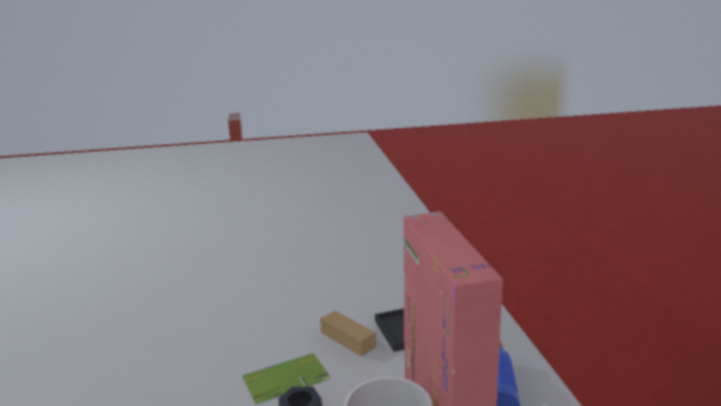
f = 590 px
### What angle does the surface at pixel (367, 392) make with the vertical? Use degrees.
1

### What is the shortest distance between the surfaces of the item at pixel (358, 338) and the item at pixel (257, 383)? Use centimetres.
3

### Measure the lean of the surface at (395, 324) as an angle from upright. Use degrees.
90

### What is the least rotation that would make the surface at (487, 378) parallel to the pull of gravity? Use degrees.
0

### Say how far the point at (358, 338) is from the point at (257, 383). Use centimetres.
12

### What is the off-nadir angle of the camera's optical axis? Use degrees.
69

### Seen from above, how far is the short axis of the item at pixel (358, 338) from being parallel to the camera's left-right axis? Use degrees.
43

